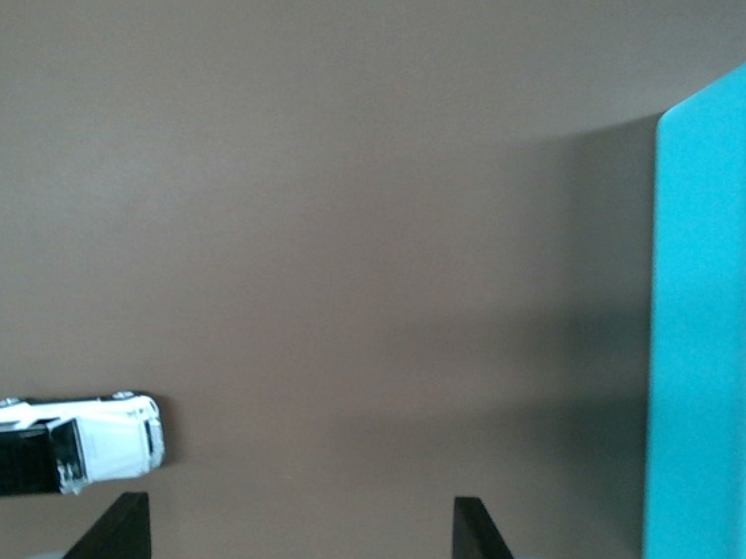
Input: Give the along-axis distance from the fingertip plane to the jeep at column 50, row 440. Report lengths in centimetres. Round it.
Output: 13
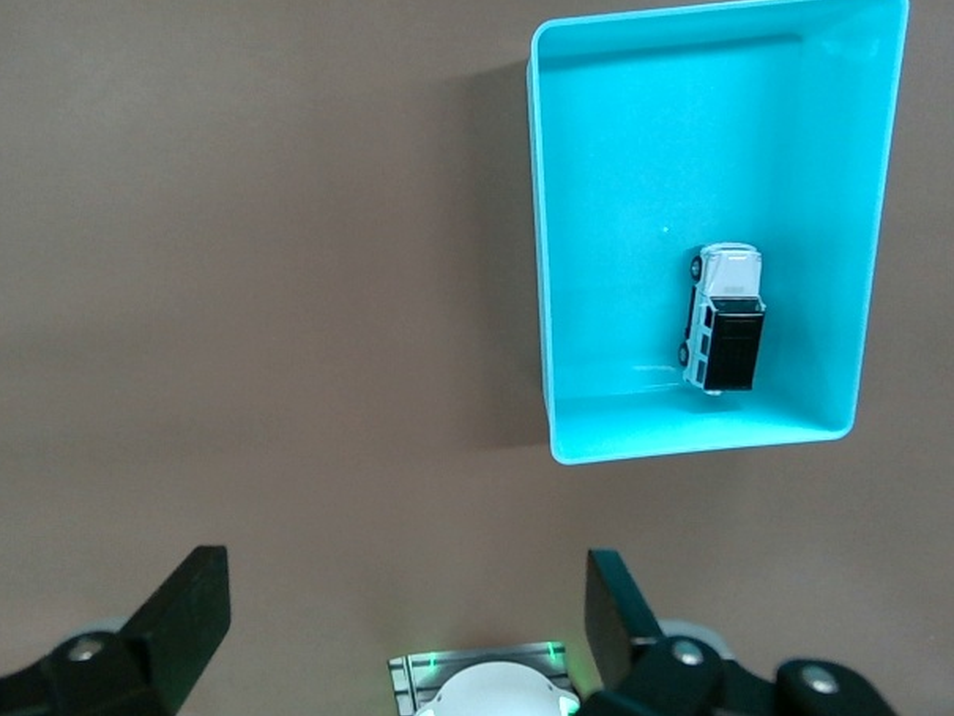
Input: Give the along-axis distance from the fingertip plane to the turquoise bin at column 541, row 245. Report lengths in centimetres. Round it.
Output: 28
